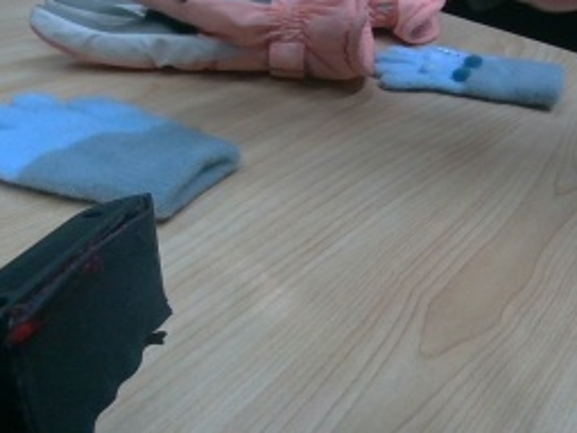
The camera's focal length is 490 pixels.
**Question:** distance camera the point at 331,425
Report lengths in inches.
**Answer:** 5.4

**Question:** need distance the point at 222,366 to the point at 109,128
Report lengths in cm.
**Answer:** 13.9

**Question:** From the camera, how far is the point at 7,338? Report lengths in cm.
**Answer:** 6.2

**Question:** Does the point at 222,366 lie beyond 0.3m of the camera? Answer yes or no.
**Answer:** no

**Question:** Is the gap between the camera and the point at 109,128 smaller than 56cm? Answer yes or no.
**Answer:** yes

